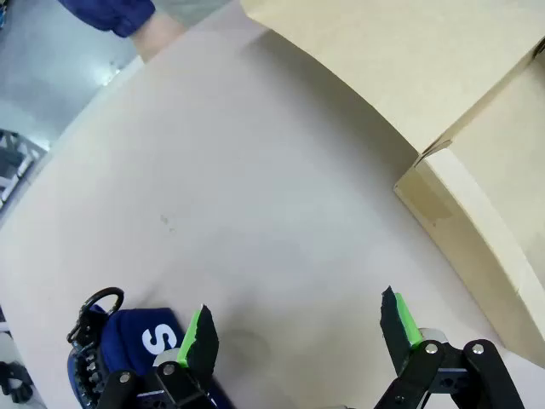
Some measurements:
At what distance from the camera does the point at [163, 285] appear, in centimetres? 26.1cm
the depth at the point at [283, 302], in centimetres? 24.3cm
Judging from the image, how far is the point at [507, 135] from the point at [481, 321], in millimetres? 173mm
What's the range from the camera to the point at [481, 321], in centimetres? 21.2cm
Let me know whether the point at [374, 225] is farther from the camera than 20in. nope
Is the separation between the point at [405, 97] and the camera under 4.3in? nope
